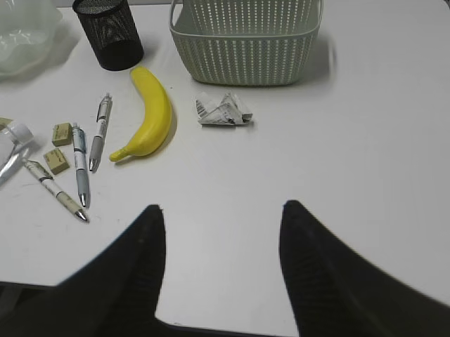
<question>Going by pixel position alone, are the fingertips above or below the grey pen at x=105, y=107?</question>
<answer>below</answer>
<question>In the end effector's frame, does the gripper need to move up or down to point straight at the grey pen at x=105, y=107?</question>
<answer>down</answer>
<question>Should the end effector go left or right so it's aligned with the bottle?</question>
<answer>left</answer>
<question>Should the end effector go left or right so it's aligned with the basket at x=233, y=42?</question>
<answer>right</answer>
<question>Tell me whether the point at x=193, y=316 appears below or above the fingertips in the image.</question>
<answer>below</answer>
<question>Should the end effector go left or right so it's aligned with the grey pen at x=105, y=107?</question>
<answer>left</answer>
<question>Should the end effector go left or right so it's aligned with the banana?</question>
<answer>left</answer>
